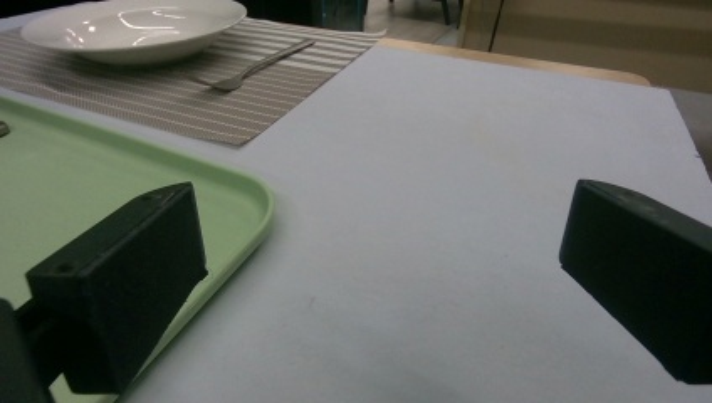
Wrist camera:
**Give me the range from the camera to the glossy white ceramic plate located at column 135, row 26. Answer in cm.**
The camera is 43.2 centimeters from the glossy white ceramic plate located at column 135, row 26.

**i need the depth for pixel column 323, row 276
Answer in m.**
Estimated at 0.170 meters.

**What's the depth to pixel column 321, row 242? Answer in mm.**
Roughly 186 millimeters.

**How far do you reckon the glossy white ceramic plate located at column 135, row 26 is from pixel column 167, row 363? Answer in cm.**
Roughly 44.3 centimeters in a straight line.

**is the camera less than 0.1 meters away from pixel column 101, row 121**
No

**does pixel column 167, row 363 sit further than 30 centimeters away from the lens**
No

